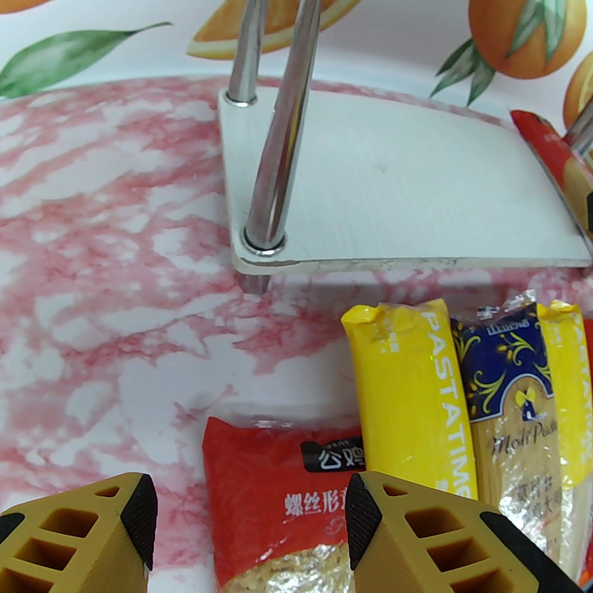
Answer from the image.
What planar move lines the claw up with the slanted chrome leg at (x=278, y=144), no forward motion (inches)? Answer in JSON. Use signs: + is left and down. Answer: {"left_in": -0.9, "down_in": -2.7}
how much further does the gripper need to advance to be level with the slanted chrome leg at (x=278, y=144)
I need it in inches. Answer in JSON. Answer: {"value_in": 4.9}
